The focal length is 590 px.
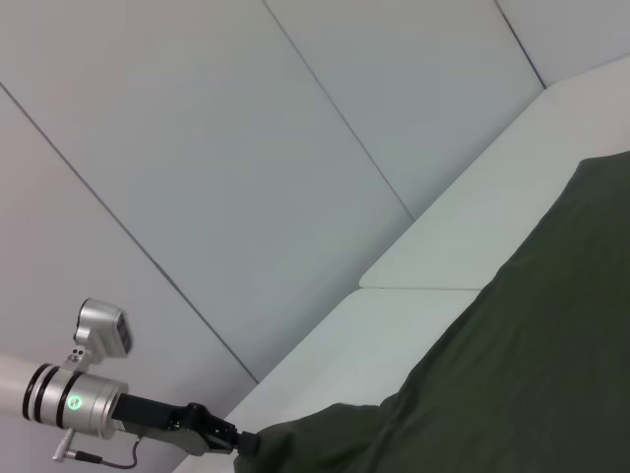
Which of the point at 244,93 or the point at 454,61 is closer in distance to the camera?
the point at 244,93

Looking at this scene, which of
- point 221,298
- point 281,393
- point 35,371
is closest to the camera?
point 35,371

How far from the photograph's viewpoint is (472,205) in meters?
0.926

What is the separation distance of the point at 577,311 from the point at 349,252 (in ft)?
1.664

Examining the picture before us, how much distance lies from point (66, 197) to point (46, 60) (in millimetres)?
183

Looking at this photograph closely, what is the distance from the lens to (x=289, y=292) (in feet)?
3.167

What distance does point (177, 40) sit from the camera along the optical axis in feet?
2.873

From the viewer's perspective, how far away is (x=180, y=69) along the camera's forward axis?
879 millimetres

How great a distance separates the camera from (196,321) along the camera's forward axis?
2.951 feet

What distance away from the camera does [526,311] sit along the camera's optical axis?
59.3 centimetres

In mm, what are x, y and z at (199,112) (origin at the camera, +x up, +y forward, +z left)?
(188, 893, 181)

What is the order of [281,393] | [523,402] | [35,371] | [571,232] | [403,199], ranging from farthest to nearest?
[403,199]
[281,393]
[571,232]
[35,371]
[523,402]

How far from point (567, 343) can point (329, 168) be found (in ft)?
1.828

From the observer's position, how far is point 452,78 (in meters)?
1.080

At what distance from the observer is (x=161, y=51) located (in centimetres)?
86.6

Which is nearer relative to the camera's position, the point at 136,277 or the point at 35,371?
the point at 35,371

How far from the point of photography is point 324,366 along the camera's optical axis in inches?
30.92

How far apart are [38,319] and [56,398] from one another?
26.8 cm

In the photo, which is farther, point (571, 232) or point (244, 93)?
point (244, 93)

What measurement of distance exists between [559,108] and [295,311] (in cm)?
56.7

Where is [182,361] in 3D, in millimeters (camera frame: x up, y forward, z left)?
(-182, 890, 205)

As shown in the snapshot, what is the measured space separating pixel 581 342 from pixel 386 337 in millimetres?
274

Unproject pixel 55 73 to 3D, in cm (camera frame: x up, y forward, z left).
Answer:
(22.1, 80.6, 35.5)
